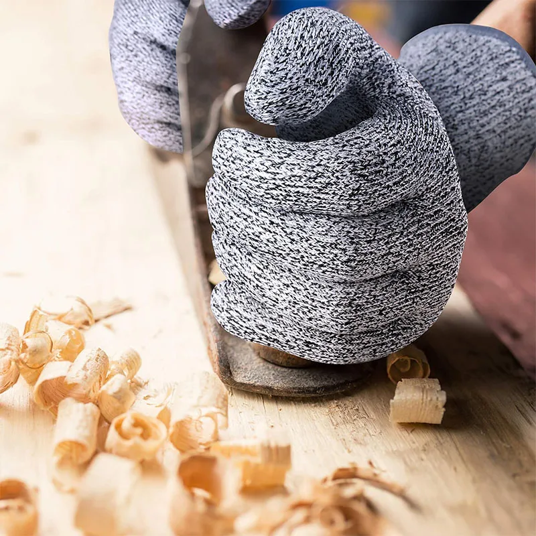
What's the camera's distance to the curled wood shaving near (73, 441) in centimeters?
It's roughly 37.3 cm from the lens.
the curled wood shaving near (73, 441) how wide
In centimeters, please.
About 1.6 cm.
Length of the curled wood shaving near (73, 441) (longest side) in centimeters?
3.3 cm.
